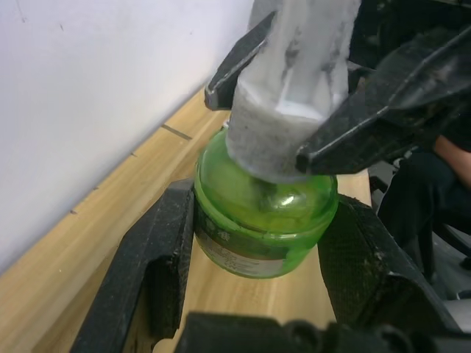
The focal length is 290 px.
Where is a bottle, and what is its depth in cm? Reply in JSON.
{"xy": [259, 227], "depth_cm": 7.0}
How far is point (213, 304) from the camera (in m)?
0.24
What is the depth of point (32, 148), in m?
0.23
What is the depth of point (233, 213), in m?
0.07
